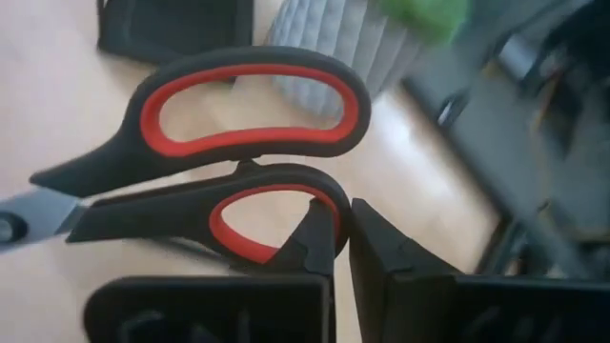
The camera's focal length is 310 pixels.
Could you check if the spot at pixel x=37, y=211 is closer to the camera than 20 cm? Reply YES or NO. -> YES
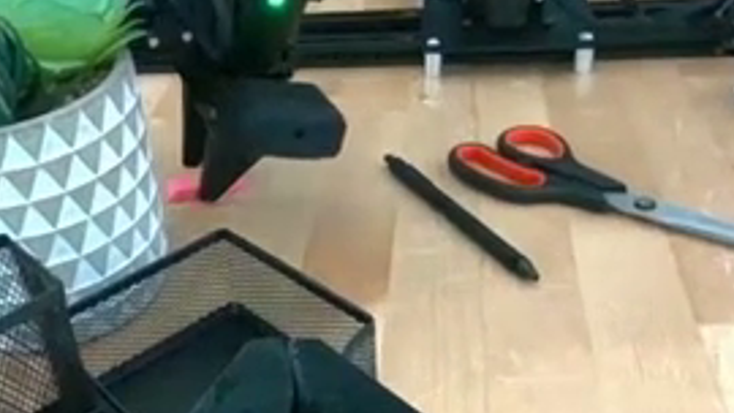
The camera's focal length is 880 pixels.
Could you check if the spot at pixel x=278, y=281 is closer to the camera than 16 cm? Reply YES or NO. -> NO
